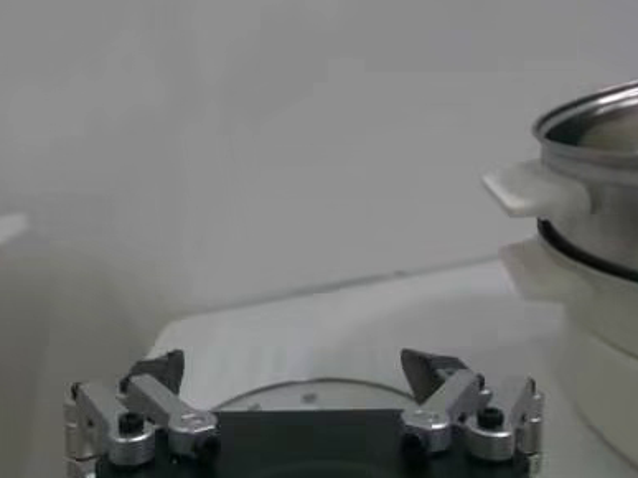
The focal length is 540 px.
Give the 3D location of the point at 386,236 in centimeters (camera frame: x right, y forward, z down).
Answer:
(8.8, 73.3, -0.3)

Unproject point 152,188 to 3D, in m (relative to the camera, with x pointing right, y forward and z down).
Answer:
(-0.226, 0.717, -0.068)

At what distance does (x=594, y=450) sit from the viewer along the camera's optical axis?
39.9cm

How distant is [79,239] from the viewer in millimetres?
740

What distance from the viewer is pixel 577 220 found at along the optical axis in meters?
0.34

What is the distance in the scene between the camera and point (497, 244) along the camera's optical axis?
2.411 ft

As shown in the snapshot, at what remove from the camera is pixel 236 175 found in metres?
0.71

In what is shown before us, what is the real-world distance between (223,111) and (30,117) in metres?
0.26

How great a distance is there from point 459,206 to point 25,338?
0.66 m

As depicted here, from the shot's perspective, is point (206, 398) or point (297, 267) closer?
point (206, 398)

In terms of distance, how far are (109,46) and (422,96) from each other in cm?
39.8

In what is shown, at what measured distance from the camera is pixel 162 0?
0.65m

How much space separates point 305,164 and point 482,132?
22.2 cm

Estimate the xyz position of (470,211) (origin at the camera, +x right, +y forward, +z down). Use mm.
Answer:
(194, 722, -35)

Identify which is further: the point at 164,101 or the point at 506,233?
the point at 506,233

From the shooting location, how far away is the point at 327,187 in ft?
2.34

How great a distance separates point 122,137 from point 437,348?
47.1cm

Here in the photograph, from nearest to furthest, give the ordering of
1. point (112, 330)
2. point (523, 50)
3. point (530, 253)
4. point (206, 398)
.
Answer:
point (530, 253) < point (206, 398) < point (523, 50) < point (112, 330)

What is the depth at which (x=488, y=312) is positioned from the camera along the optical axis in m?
0.61

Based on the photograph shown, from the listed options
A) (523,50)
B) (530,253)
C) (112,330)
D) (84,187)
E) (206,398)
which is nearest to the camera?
(530,253)

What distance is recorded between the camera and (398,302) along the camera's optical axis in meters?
0.68

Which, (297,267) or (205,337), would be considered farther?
(297,267)

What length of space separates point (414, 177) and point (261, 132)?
205 millimetres
